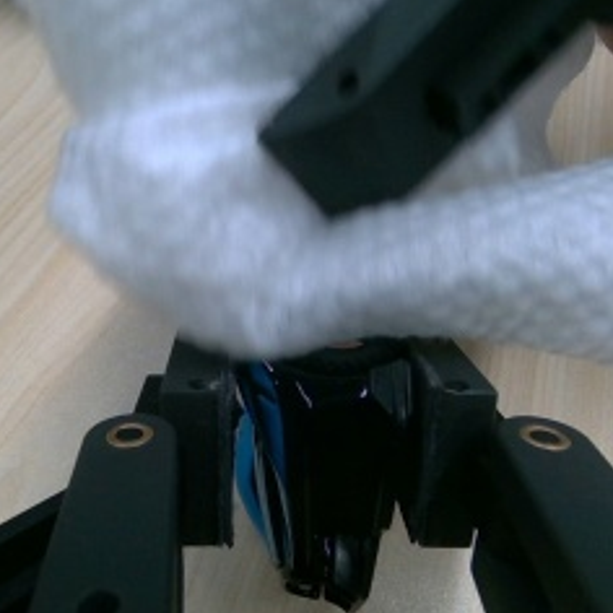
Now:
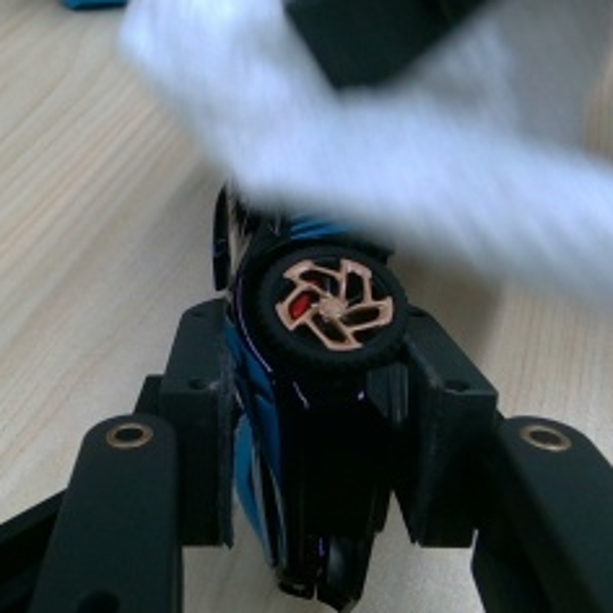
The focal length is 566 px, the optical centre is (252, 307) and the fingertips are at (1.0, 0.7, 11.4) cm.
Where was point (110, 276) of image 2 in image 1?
[71, 290]
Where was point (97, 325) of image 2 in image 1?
[58, 339]
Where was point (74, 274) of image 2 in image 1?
[35, 288]
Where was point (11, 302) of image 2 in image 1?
out of view
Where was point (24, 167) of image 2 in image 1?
out of view
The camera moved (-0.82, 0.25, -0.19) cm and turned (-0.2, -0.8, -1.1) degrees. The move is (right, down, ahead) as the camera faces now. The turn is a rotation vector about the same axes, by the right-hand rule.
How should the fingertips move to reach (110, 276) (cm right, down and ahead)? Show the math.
Same point in image 1: (71, 290)
Lens distortion: small
Without the rotation = (71, 290) rotated by (0.2, 0.8, 1.1) degrees = (80, 285)
Parallax in x = 80 - 110 = -30 px
Pixels from centre = 80 - 252 = -172 px
Depth = (focal length * move right - pixels from centre * move ahead) / parallax = (566 * (-0.82) - (-172) * (-0.19)) / (-30) = (-464.12 - 32.68) / (-30) = -496.8 / (-30) = 16.6 cm
Right of the camera = (x - centre x) * depth / focal length = (110 - 252) * 16.6 / 566 = -4.2 cm
Down from the camera = (y - centre y) * depth / focal length = (276 - 307) * 16.6 / 566 = -0.9 cm
Offset = (right, down, depth) - fingertips = (-4.2, -0.9, 16.6) - (1.0, 0.7, 11.4) = (-5.2, -1.6, 5.2) cm
Is that point where the fingertips would close? no
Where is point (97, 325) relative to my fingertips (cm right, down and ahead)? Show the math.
Same point in image 1: (58, 339)
Lens distortion: small
Without the rotation = (58, 339) rotated by (0.2, 0.8, 1.1) degrees = (66, 333)
Parallax in x = 66 - 97 = -31 px
Pixels from centre = 66 - 252 = -186 px
Depth = (focal length * move right - pixels from centre * move ahead) / parallax = (566 * (-0.82) - (-186) * (-0.19)) / (-31) = (-464.12 - 35.34) / (-31) = -499.46 / (-31) = 16.1 cm
Right of the camera = (x - centre x) * depth / focal length = (97 - 252) * 16.1 / 566 = -4.4 cm
Down from the camera = (y - centre y) * depth / focal length = (325 - 307) * 16.1 / 566 = 0.5 cm
Offset = (right, down, depth) - fingertips = (-4.4, 0.5, 16.1) - (1.0, 0.7, 11.4) = (-5.4, -0.2, 4.7) cm
Is that point where the fingertips would close? no
